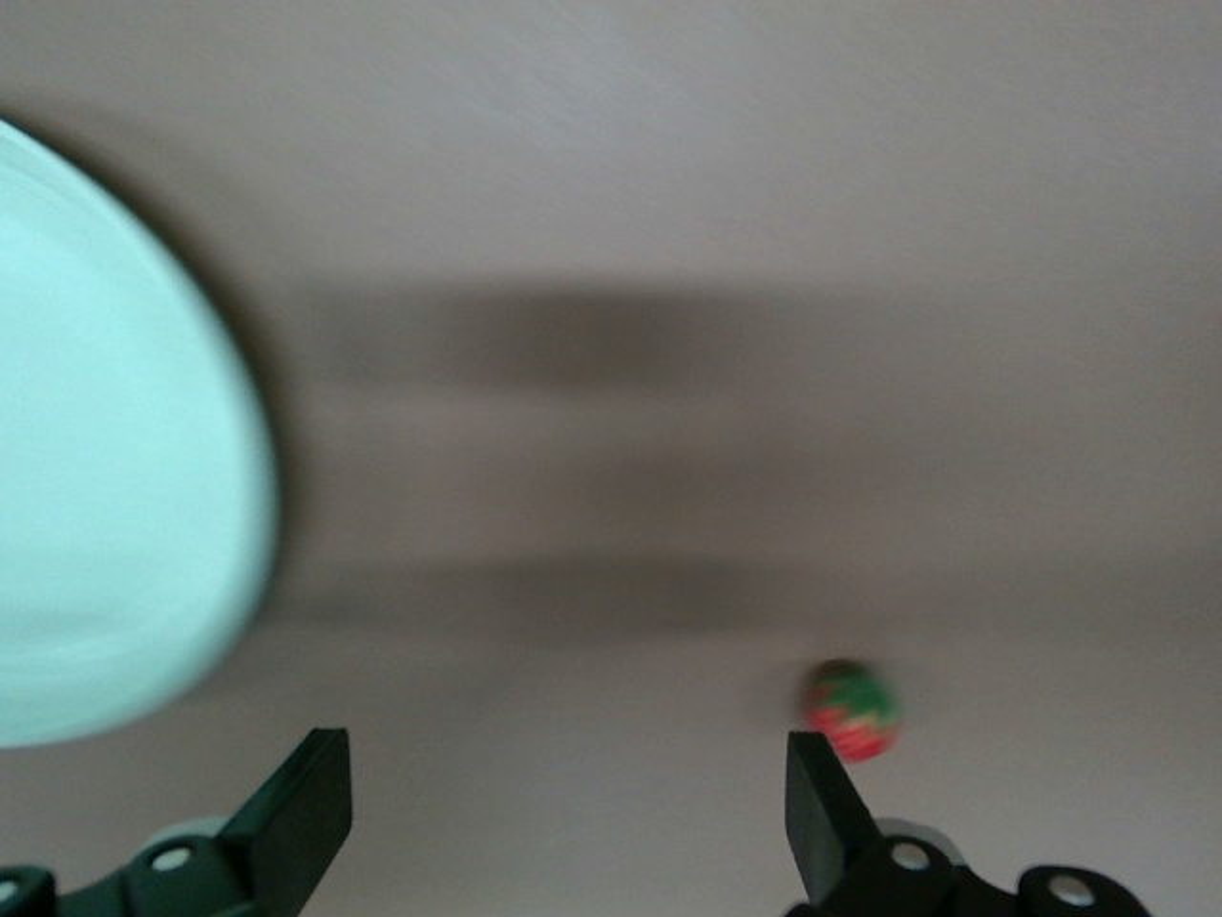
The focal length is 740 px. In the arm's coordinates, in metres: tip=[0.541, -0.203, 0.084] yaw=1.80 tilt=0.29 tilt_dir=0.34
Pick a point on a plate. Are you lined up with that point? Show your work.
Plate: pixel (138, 469)
Going straight down, the gripper lands at: (575, 554)
Error right in the image ~ -0.134 m
Error up in the image ~ 0.037 m
Image right, in the arm's axes = (cos(yaw), sin(yaw)) = (cos(1.80), sin(1.80)) = (-0.227, 0.974)
Image up, in the arm's axes = (-sin(yaw), cos(yaw)) = (-0.974, -0.227)
Move = error right * image right + error up * image up = -0.134 * (-0.227, 0.974) + 0.037 * (-0.974, -0.227) = (-0.006, -0.139) m
Target = tip + move = (0.541, -0.203) + (-0.006, -0.139) = (0.535, -0.342) m
Length of the move = sqrt((-0.006)**2 + (-0.139)**2) = 0.139 m
Lined up (within 0.02 m)? 0.139 >= 0.02, so no
